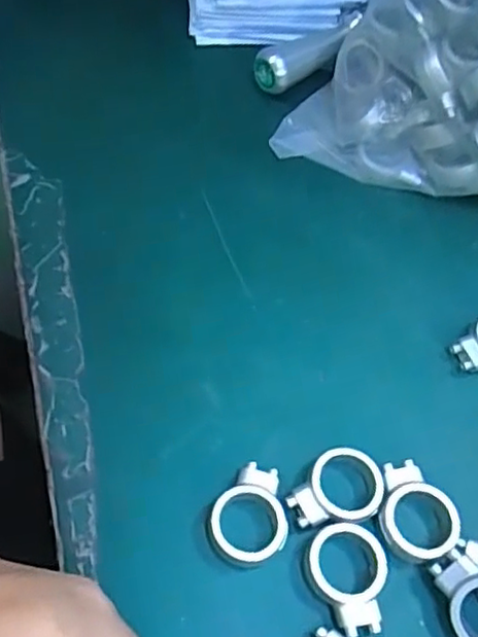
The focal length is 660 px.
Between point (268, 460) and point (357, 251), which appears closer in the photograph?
point (268, 460)

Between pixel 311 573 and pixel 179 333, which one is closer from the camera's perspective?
pixel 311 573

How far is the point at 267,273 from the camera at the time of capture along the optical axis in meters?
0.294

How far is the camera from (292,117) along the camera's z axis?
1.071 feet

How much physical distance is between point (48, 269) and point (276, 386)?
0.110 metres

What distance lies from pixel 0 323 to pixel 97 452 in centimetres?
82.0

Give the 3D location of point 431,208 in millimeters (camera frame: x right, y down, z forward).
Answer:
(89, -51, 313)

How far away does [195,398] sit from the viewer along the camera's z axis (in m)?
0.259

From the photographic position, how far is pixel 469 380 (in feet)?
0.891

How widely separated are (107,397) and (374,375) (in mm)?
107

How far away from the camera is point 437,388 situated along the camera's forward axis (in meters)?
0.270

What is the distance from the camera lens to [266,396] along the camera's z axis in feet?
0.859

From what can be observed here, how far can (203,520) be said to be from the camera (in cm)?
23.4

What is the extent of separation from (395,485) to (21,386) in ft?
2.891

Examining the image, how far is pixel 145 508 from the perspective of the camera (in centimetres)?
23.6

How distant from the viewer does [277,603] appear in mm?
223

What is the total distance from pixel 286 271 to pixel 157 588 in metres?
0.141

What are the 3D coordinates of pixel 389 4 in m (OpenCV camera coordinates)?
(0.064, -0.133, 0.283)

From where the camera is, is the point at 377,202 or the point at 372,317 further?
the point at 377,202

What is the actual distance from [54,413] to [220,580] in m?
0.087

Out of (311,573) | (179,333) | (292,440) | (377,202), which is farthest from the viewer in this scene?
(377,202)

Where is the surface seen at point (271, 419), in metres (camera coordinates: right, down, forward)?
(0.012, 0.039, 0.255)

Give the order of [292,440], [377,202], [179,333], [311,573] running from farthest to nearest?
[377,202] > [179,333] > [292,440] > [311,573]
